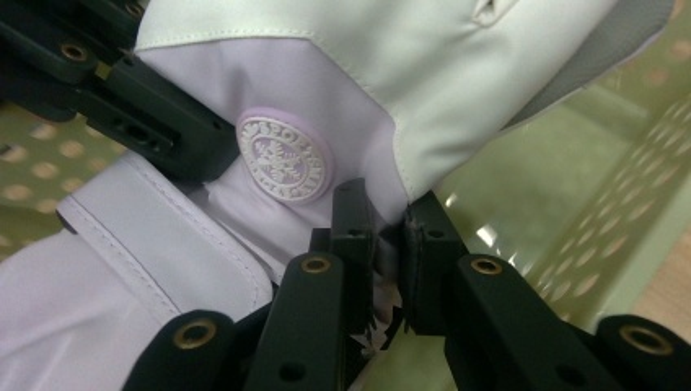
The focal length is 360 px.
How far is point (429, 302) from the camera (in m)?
0.079
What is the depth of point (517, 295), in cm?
6.1
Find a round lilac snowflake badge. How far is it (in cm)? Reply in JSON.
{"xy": [289, 184], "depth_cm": 9.5}
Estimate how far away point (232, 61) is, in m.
0.080
